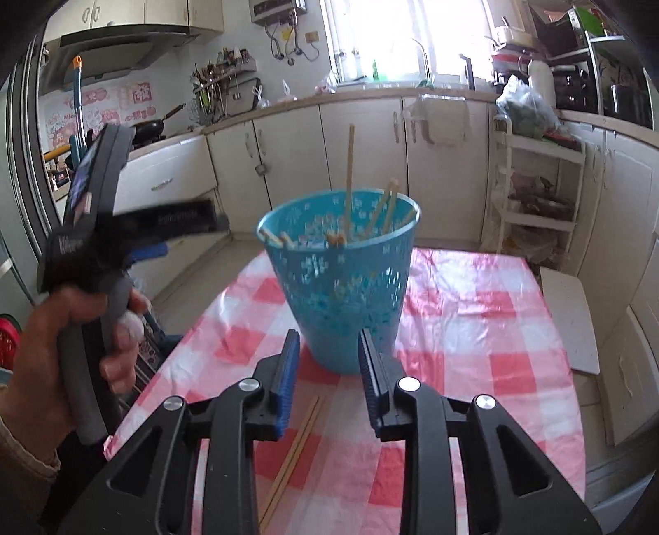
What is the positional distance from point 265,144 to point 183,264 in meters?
0.80

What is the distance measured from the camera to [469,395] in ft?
0.69

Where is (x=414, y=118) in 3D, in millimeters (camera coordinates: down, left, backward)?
(-653, -349, -856)

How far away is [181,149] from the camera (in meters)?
1.08

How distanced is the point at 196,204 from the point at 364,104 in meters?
1.10

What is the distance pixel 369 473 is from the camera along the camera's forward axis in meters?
0.17

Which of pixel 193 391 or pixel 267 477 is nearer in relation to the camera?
pixel 267 477

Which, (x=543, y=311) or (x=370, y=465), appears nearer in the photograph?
(x=370, y=465)

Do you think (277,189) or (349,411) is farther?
(277,189)

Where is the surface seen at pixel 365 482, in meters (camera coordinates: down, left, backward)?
(0.175, -0.031, -0.161)

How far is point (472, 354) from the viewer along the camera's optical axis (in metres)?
0.25

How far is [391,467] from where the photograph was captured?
0.17 meters

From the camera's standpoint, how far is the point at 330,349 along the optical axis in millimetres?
237

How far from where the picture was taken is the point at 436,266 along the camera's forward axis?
0.40 metres

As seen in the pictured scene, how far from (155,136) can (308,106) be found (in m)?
1.00

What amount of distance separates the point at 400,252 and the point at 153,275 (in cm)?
128.8

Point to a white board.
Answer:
(571, 317)

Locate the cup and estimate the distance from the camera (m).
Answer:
[342,280], 0.177 m

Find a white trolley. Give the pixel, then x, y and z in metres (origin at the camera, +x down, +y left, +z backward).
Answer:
(542, 220), at (-0.221, -0.839, -0.716)

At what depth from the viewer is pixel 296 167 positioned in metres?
1.21
